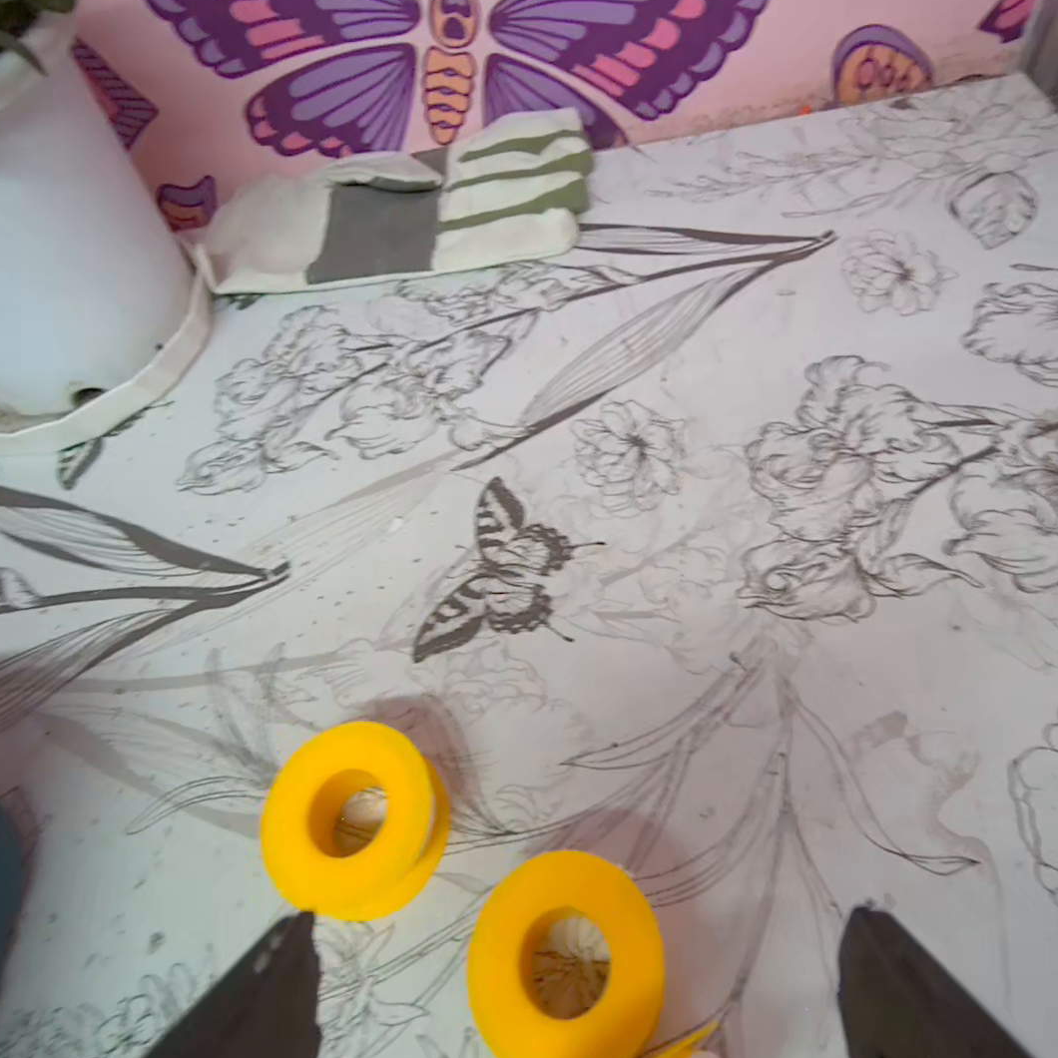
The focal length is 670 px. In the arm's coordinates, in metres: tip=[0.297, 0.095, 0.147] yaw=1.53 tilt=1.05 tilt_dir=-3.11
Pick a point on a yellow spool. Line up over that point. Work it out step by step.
Yellow spool: pixel (564, 969)
Where the gripper would land: (631, 1001)
Error right in the image: about -0.022 m
Error up in the image: about 0.010 m
Image right, in the arm's axes = (cos(yaw), sin(yaw)) = (cos(1.53), sin(1.53)) = (0.041, 0.999)
Image up, in the arm's axes = (-sin(yaw), cos(yaw)) = (-0.999, 0.041)
Move = error right * image right + error up * image up = -0.022 * (0.041, 0.999) + 0.010 * (-0.999, 0.041) = (-0.011, -0.022) m
New position = tip + move = (0.297, 0.095) + (-0.011, -0.022) = (0.286, 0.073) m
Distance to move = sqrt((-0.011)^2 + (-0.022)^2) = 0.025 m
Already lined up (within 0.02 m)? 0.025 >= 0.02, so no
